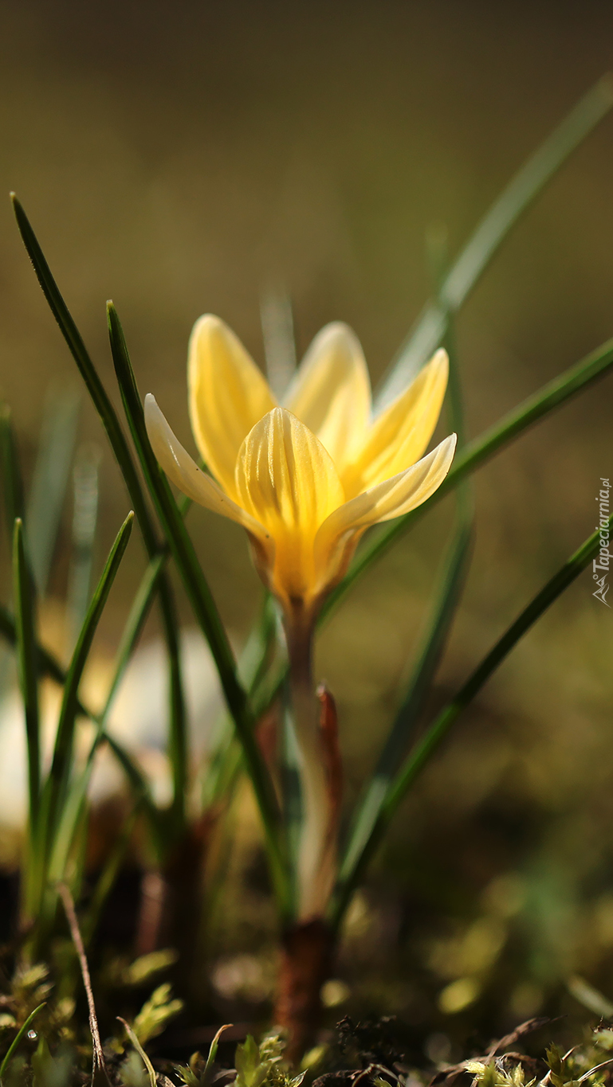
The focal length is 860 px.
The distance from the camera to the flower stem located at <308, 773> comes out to 13.8 centimeters.
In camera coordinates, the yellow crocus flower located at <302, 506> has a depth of 12.3 centimeters.
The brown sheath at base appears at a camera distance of 14.7 centimeters.
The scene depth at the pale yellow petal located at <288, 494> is 12.2 centimeters.
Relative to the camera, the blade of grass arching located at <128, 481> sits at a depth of 12.5 centimeters.
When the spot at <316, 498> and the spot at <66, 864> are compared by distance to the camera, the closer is the spot at <316, 498>.
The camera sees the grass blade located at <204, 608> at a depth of 12.6 centimeters.
